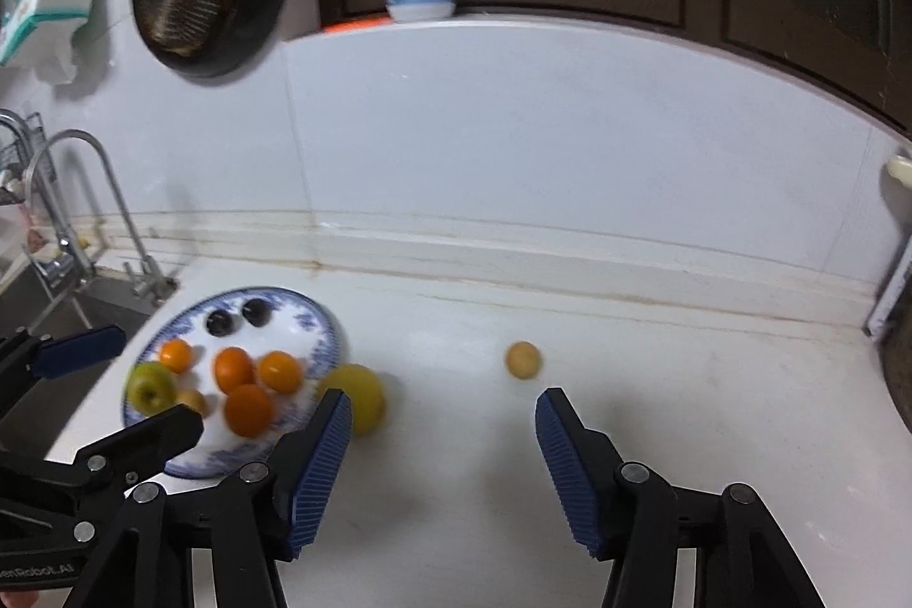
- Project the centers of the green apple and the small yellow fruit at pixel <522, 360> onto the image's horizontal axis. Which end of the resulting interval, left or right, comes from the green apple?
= left
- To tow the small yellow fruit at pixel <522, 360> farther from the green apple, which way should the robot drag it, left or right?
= right
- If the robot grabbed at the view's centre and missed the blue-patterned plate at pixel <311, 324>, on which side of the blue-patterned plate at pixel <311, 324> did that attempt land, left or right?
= right
